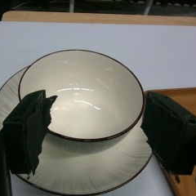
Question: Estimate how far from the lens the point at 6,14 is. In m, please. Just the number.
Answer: 0.408

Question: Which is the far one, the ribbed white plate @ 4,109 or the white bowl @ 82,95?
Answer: white bowl

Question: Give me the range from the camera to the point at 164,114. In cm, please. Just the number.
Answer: 8.6

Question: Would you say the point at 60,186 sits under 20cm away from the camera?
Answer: yes

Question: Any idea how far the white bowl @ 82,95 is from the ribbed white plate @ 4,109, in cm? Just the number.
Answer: 9.4

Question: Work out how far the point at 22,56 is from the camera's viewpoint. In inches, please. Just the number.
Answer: 11.3

